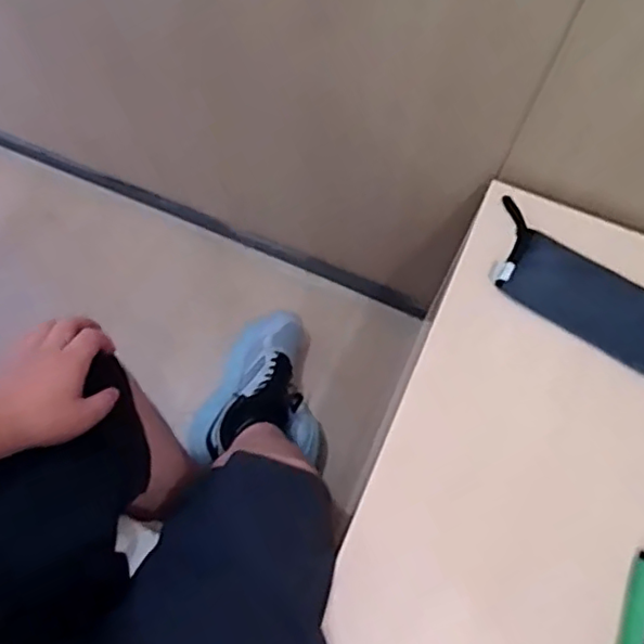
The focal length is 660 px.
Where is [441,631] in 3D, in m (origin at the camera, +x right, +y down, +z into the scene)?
(0.106, 0.274, 0.606)

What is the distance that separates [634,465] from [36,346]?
562 millimetres

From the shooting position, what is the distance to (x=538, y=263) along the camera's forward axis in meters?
0.685

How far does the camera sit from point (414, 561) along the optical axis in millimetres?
616

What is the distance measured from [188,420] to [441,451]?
56.9cm

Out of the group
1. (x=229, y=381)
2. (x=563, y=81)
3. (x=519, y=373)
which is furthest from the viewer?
(x=229, y=381)

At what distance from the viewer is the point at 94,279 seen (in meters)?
1.195

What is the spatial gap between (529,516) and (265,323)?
0.592 metres

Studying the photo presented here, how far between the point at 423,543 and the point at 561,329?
24.9 cm

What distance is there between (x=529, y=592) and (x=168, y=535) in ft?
1.073

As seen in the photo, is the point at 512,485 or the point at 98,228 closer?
the point at 512,485

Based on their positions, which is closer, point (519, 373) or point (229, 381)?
point (519, 373)

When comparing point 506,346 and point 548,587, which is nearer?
point 548,587

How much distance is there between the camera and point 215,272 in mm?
1239

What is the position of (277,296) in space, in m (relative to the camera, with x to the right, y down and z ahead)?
(-0.086, -0.049, 1.256)

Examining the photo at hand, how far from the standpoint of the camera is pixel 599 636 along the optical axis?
589 mm

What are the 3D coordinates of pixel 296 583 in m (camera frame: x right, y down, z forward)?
(-0.023, 0.232, 0.599)

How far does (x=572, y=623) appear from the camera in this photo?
595mm

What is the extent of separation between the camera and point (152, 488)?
0.751 meters

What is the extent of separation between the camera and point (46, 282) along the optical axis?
117.1cm

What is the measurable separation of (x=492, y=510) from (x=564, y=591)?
8.7 centimetres

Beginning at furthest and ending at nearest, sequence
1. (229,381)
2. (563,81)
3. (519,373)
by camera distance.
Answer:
1. (229,381)
2. (519,373)
3. (563,81)

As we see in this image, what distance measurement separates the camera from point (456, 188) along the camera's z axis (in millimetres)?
823
